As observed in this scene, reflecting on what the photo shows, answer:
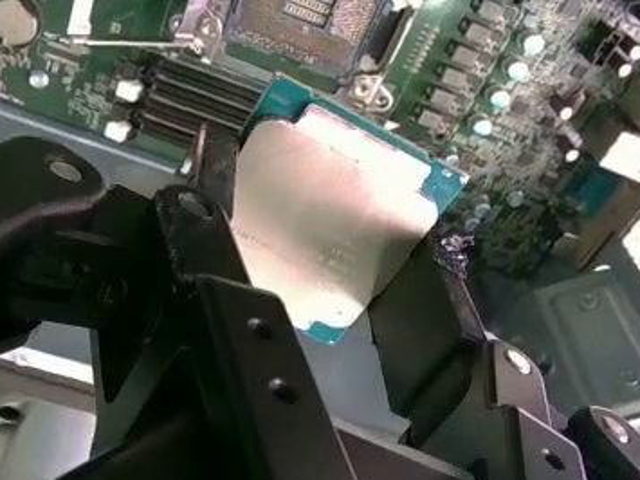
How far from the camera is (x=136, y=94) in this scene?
29.9 centimetres

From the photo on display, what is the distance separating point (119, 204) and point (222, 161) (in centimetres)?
2.5

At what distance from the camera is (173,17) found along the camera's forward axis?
0.297 m

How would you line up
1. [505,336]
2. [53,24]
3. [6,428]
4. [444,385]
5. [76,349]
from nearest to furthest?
[444,385]
[76,349]
[53,24]
[505,336]
[6,428]

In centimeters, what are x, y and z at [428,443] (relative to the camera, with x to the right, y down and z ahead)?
(1.8, 3.3, 11.7)

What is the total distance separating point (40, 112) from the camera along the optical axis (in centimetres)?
32.0

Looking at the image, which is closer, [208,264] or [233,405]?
[233,405]

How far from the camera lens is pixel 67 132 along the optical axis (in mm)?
321

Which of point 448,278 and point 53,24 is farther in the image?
point 53,24

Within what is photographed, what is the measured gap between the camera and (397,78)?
0.317m

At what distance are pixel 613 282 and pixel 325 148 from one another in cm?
22.0

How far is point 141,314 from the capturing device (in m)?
0.106

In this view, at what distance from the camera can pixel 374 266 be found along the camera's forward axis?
0.504 feet

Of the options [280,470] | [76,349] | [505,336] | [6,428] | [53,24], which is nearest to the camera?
[280,470]

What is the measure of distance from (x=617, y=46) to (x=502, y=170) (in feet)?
0.239

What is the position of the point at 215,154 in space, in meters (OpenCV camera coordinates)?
(-0.019, -0.016, 0.131)

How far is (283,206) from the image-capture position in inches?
5.70

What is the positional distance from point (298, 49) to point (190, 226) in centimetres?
21.5

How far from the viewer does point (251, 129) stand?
0.137 meters

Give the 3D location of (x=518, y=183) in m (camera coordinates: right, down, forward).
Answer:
(0.094, -0.027, 0.349)

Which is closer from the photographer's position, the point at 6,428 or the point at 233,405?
the point at 233,405

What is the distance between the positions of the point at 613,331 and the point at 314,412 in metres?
0.243
